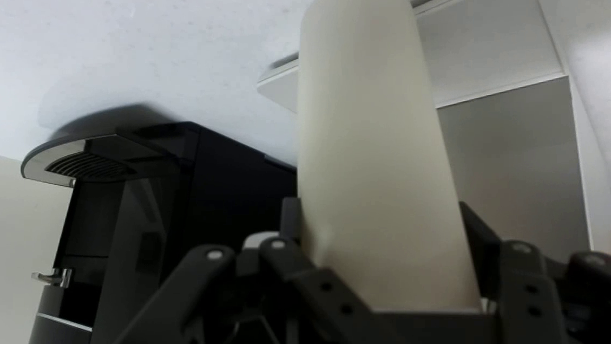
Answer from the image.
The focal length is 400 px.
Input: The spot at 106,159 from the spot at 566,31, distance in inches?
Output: Around 16.2 in, point to point.
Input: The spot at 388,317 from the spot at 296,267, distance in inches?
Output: Around 1.1 in, point to point.
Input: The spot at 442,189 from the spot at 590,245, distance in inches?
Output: Around 5.0 in, point to point.
